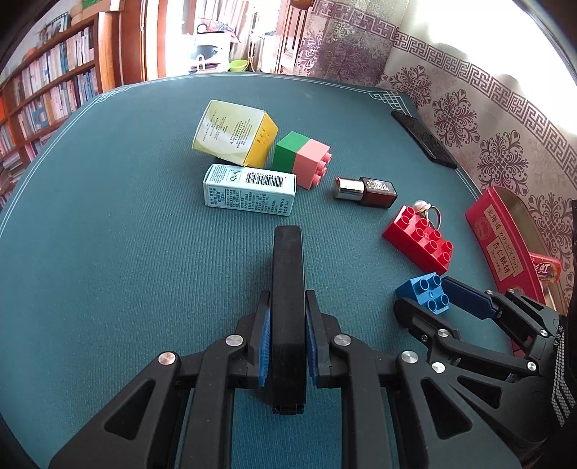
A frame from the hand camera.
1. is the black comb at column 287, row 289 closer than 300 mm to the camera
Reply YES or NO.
YES
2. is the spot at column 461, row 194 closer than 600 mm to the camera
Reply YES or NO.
YES
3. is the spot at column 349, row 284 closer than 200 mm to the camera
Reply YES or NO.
YES
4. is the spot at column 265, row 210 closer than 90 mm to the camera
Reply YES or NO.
NO
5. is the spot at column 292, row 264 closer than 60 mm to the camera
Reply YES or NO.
NO
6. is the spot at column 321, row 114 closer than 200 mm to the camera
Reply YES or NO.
NO
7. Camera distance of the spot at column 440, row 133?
about 362 mm
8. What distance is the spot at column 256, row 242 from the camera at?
about 152 mm
